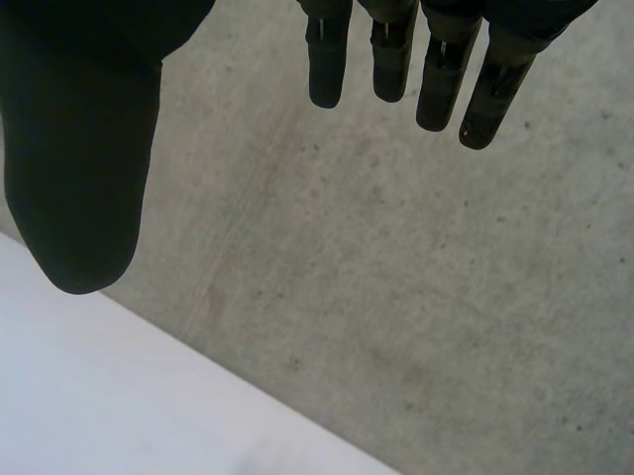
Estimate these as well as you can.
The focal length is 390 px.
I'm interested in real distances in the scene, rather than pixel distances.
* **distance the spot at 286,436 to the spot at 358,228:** 34.8 cm.
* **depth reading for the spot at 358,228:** 65.6 cm.
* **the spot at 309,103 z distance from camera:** 67.5 cm.
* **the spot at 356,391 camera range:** 65.6 cm.
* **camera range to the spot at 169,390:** 56.9 cm.
